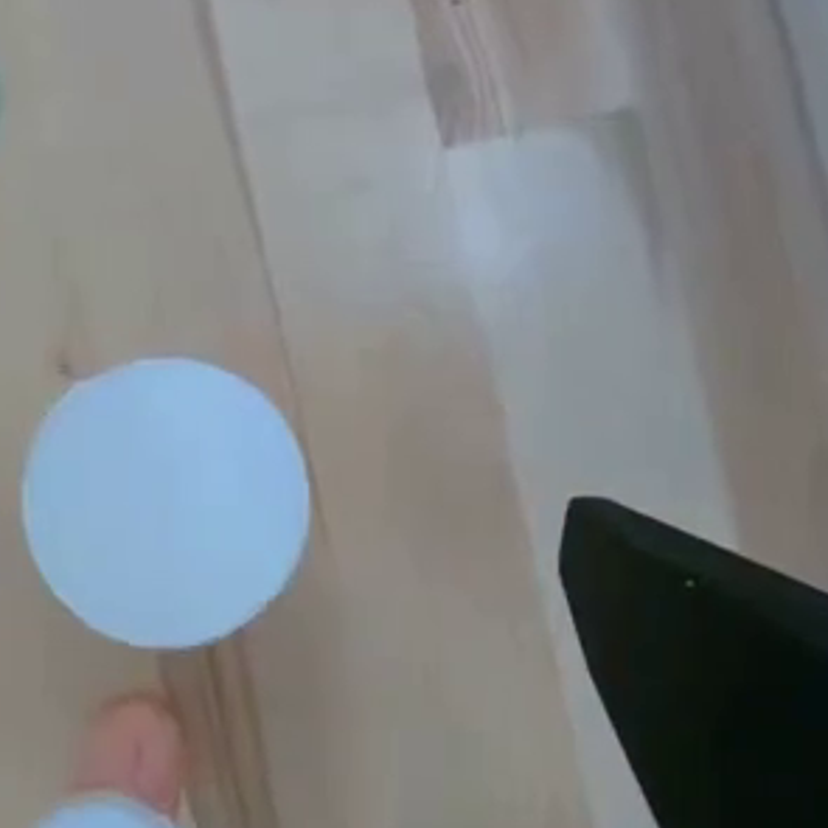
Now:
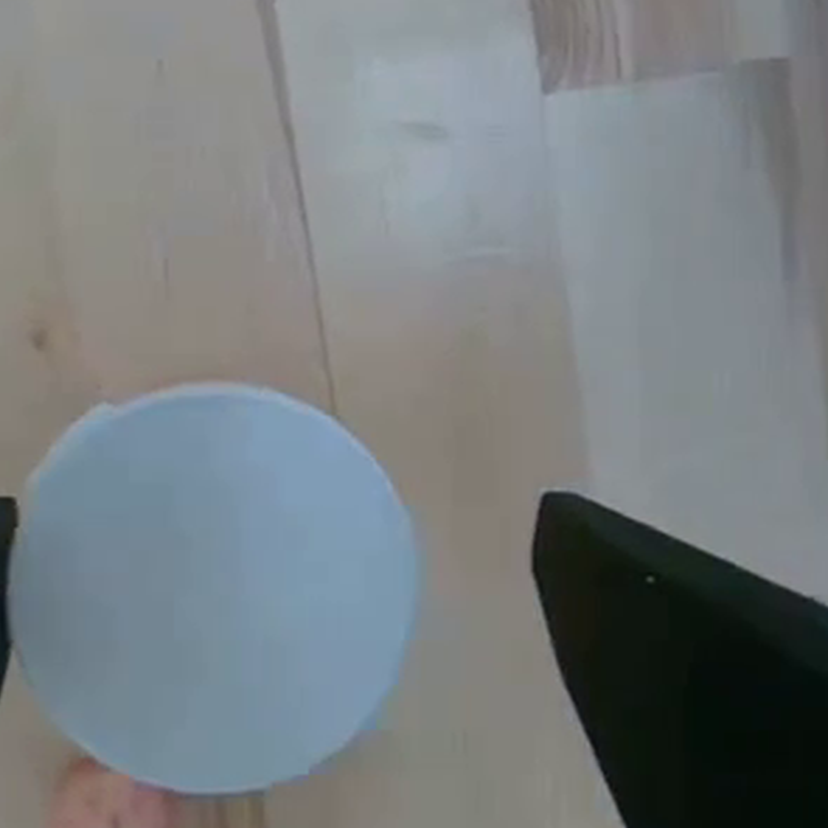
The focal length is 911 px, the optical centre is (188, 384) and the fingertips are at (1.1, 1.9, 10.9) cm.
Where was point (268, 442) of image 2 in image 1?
[196, 402]
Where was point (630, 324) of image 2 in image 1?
[530, 321]
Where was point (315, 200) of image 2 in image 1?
[271, 241]
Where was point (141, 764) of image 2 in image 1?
[128, 627]
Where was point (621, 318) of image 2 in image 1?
[523, 317]
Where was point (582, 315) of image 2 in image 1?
[490, 317]
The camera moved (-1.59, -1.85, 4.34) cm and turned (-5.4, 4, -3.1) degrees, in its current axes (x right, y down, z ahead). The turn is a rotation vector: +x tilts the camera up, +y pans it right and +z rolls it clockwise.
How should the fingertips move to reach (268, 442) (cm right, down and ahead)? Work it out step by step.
Match in image 1: (196, 402)
Lens distortion: small
Corrected for the turn = (196, 402) rotated by (5.4, -4, 3.1) degrees = (134, 315)
Disparity in x = 134 - 268 = -134 px
Pixels from centre = 134 - 188 = -54 px
Depth = (focal length × move right - pixels from centre × move ahead) / disparity = (911 × (-1.59) - (-54) × 4.34) / (-134) = (-1448.49 - (-234.36)) / (-134) = -1214.13 / (-134) = 9.1 cm
Right of the camera = (x - centre x) × depth / focal length = (268 - 188) × 9.1 / 911 = 0.8 cm
Down from the camera = (y - centre y) × depth / focal length = (442 - 384) × 9.1 / 911 = 0.6 cm
Offset = (right, down, depth) - fingertips = (0.8, 0.6, 9.1) - (1.1, 1.9, 10.9) = (-0.3, -1.3, -1.8) cm
Between the fingers? no
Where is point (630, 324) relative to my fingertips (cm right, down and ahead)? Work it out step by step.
Match in image 1: (530, 321)
Lens distortion: small
Corrected for the turn = (530, 321) rotated by (5.4, -4, 3.1) degrees = (467, 253)
Disparity in x = 467 - 630 = -163 px
Pixels from centre = 467 - 188 = 279 px
Depth = (focal length × move right - pixels from centre × move ahead) / disparity = (911 × (-1.59) - 279 × 4.34) / (-163) = (-1448.49 - 1210.86) / (-163) = -2659.35 / (-163) = 16.3 cm
Right of the camera = (x - centre x) × depth / focal length = (630 - 188) × 16.3 / 911 = 7.9 cm
Down from the camera = (y - centre y) × depth / focal length = (324 - 384) × 16.3 / 911 = -1.1 cm
Offset = (right, down, depth) - fingertips = (7.9, -1.1, 16.3) - (1.1, 1.9, 10.9) = (6.8, -3.0, 5.4) cm
Between the fingers? no
